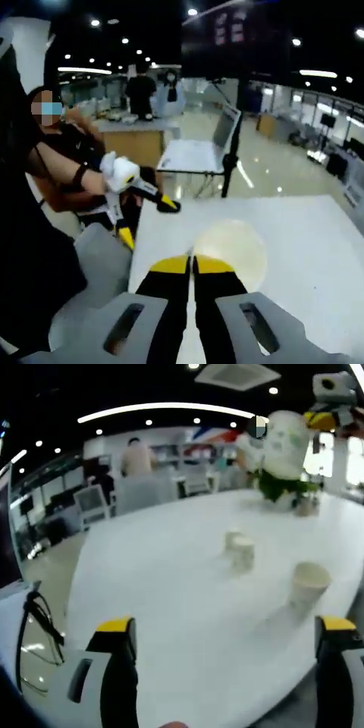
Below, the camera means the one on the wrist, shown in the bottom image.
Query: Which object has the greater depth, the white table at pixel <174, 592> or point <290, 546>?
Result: point <290, 546>
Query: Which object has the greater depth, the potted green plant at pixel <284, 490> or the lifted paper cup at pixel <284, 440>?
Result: the potted green plant
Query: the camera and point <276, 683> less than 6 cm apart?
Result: no
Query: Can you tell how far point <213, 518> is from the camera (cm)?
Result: 77.6 cm
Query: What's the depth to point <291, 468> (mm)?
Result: 142 mm
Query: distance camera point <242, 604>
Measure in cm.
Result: 30.4 cm
